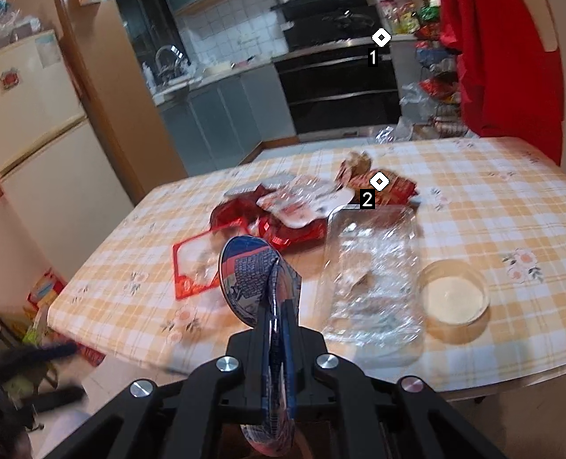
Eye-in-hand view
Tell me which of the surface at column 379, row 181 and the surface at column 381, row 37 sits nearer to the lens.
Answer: The surface at column 379, row 181
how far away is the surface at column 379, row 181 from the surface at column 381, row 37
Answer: 70.2 inches
